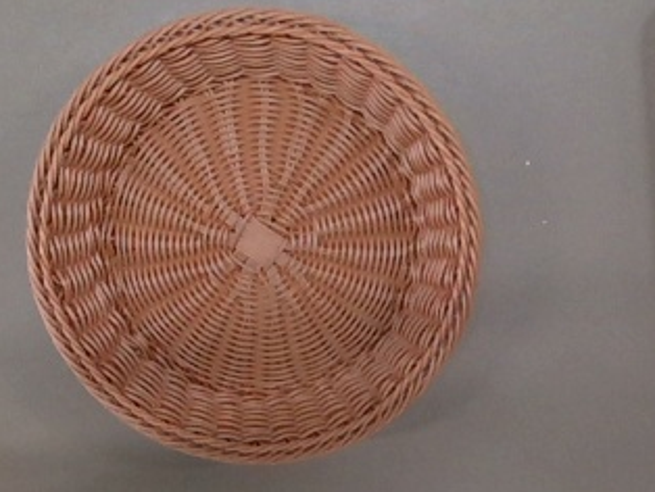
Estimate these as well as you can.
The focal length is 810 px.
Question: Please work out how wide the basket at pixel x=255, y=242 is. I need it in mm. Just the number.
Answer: 289

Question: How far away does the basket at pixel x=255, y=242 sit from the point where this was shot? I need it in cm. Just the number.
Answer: 56

